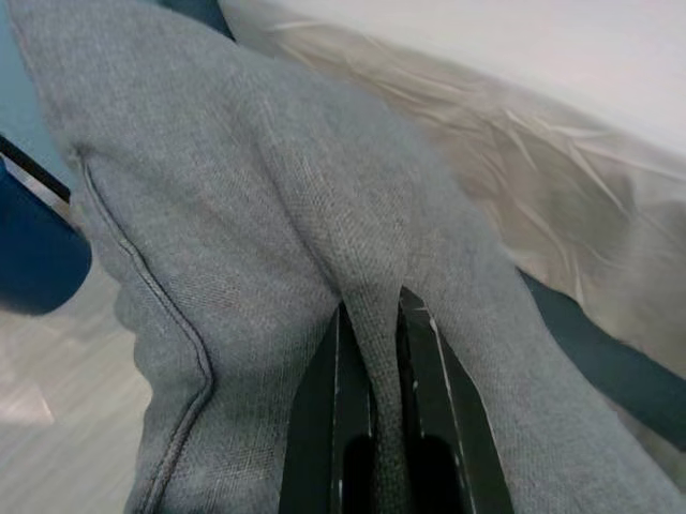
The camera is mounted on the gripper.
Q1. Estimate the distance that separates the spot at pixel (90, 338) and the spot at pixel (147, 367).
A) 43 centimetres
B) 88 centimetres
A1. B

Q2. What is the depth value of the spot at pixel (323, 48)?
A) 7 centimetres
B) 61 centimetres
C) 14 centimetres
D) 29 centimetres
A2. B

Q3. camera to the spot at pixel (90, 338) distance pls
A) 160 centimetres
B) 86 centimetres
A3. B

